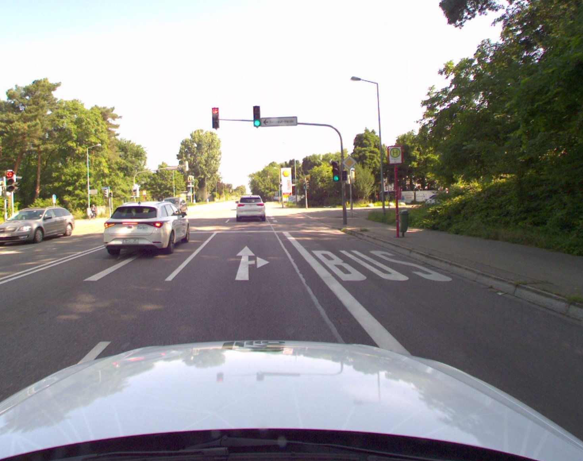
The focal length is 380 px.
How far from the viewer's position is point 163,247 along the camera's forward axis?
9.93 m

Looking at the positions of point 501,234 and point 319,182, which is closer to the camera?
point 501,234

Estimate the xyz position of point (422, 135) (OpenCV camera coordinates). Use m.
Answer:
(10.53, -7.77, 32.46)

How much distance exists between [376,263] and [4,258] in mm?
10077

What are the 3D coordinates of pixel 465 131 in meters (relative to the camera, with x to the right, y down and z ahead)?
(10.34, -6.00, 24.13)

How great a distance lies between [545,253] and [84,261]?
10.8 m

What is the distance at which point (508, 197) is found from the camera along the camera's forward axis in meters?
13.6

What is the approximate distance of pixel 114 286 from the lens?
6.48 meters

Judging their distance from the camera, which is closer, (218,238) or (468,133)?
(218,238)

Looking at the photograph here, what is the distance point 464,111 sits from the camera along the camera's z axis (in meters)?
24.2

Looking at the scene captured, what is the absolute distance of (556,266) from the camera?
8027 millimetres

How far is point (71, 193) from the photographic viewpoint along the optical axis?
144ft

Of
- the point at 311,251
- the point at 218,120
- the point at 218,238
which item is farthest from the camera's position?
the point at 218,120

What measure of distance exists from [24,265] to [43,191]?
163 ft

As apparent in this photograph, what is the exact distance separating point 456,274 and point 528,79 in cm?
370

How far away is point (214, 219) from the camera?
25.5 meters

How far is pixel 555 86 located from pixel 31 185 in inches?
2236

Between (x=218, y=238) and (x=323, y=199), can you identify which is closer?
(x=218, y=238)

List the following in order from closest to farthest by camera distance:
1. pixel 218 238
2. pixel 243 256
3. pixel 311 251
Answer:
pixel 243 256 < pixel 311 251 < pixel 218 238

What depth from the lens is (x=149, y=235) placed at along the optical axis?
371 inches

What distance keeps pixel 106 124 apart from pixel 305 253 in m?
53.5

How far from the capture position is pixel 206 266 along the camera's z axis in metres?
8.37

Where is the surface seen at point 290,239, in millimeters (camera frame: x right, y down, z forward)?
(-108, 285, 13829)
